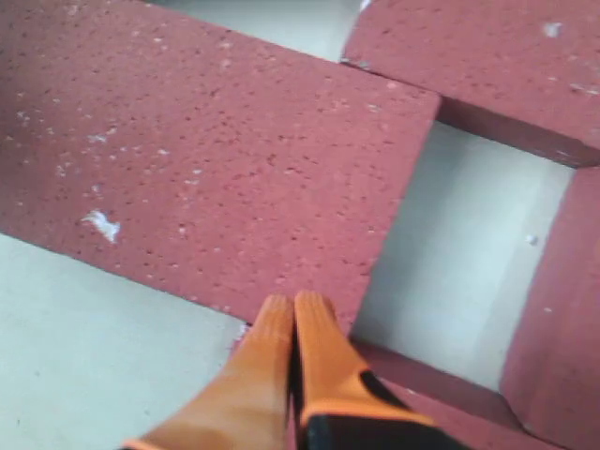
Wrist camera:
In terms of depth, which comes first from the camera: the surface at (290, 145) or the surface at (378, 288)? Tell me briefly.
Looks like the surface at (290, 145).

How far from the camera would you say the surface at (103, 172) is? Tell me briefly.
The camera is 209 mm from the surface at (103, 172).

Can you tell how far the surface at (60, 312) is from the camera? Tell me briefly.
It's about 264 mm away.

